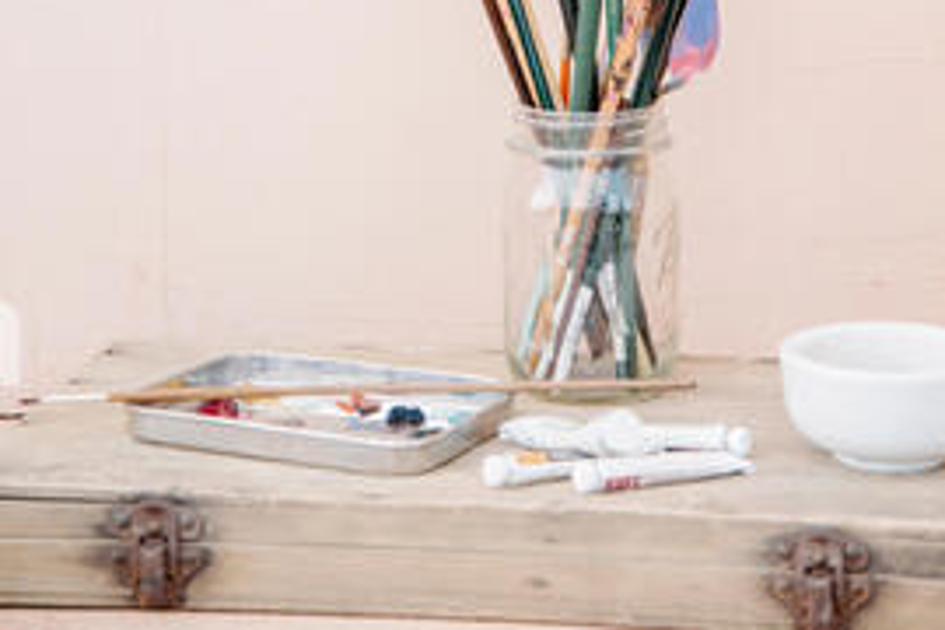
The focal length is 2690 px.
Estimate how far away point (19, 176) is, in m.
1.50
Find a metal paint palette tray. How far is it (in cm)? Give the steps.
Pixel: (323, 414)
Opposite edges: (131, 411), (498, 421)
Span in pixels = sqrt((498 - 131)^2 + (421 - 411)^2) = 367 px
Actual span ≈ 16.6 cm
Depth = focal length * actual span / span in pixels = 2690 * 16.6 / 367 = 121.7 cm
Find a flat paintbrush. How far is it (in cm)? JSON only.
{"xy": [624, 71], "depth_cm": 129.1}
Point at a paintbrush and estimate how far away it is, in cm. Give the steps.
Pixel: (348, 390)
Opposite edges: (19, 397), (691, 383)
Span in pixels = sqrt((691 - 19)^2 + (397 - 383)^2) = 672 px
Actual span ≈ 30.9 cm
Depth = focal length * actual span / span in pixels = 2690 * 30.9 / 672 = 123.7 cm
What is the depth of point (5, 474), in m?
1.20
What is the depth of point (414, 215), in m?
1.49
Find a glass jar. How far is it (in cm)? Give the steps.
Pixel: (589, 246)
Opposite edges: (589, 113), (589, 379)
Span in pixels = 379 - 113 = 266 px
Actual span ≈ 12.8 cm
Depth = focal length * actual span / span in pixels = 2690 * 12.8 / 266 = 129.4 cm
